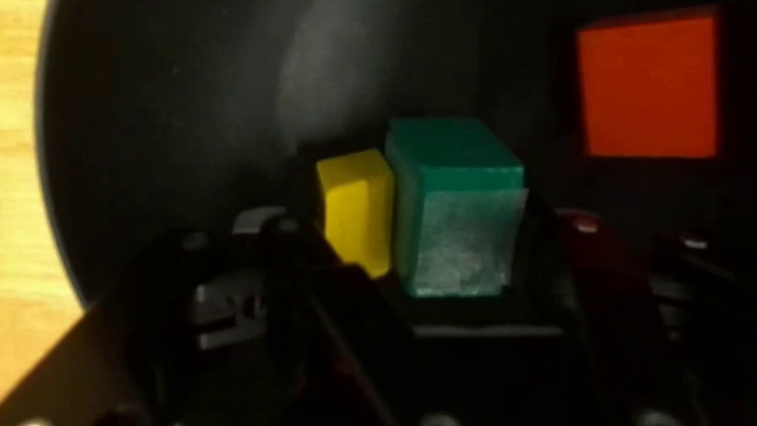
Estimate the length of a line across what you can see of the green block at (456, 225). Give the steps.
True size: about 4.8 cm
Endpoints: (456, 119), (456, 295)
Size in pixels = 295 - 119 = 176 px
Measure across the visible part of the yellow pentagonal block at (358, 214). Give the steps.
True size: about 1.9 cm
Endpoints: (323, 219), (392, 211)
Size in pixels = sqrt((392 - 323)^2 + (219 - 211)^2) = 69 px
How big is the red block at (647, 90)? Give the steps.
True size: about 3.3 cm
Endpoints: (647, 14), (648, 156)
Size in pixels = sqrt((648 - 647)^2 + (156 - 14)^2) = 142 px
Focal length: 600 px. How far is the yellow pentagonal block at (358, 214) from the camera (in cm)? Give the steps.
Depth = focal length * true size / size in pixels = 600 * 1.9 / 69 = 16.5 cm
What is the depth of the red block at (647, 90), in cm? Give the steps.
Depth = focal length * true size / size in pixels = 600 * 3.3 / 142 = 13.9 cm
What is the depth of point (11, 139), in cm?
19.5
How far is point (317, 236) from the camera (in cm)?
12.2
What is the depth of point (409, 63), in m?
0.169
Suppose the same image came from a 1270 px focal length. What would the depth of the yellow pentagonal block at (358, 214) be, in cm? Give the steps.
Depth = focal length * true size / size in pixels = 1270 * 1.9 / 69 = 35.0 cm
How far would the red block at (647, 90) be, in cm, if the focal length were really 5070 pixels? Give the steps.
Depth = focal length * true size / size in pixels = 5070 * 3.3 / 142 = 117.8 cm
